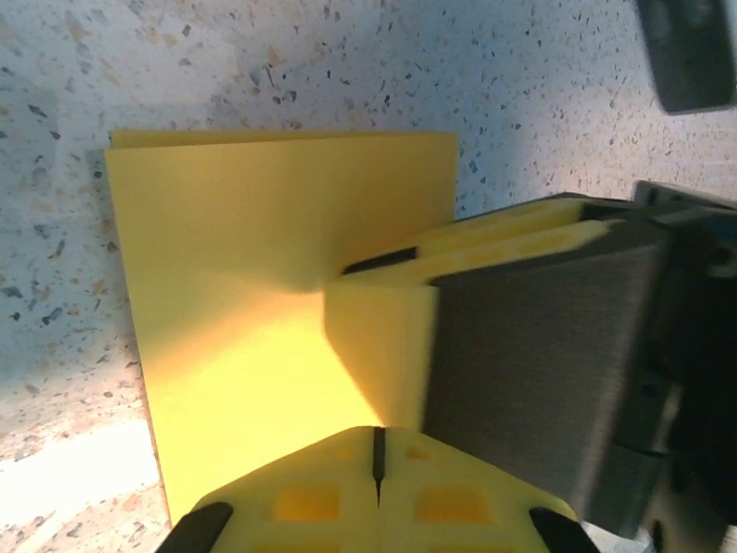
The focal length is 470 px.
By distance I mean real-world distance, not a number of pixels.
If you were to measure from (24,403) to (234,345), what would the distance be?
0.043m

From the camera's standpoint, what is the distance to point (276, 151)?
0.112m

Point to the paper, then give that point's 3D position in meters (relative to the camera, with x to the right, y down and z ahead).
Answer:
(240, 292), at (-0.031, 0.004, 0.113)

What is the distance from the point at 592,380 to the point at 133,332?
9.4 cm

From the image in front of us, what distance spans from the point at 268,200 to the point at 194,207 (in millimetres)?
17

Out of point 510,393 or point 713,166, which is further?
point 713,166

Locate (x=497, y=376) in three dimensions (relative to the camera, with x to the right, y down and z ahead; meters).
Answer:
(0.022, 0.017, 0.080)

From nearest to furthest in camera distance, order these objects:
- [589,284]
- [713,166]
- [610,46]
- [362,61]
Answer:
[589,284]
[362,61]
[610,46]
[713,166]

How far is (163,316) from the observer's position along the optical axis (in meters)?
0.106

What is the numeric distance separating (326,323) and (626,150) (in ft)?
0.653

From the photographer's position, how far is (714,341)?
0.075 m

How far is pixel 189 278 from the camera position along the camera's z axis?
106 mm

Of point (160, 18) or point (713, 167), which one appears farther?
point (713, 167)

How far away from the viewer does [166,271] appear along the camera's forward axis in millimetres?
104

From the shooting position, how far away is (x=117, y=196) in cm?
9.6

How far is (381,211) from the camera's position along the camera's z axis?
136 mm

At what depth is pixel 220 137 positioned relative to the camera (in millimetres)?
108

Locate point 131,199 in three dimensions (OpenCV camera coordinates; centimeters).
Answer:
(-4.9, -1.6, 9.7)
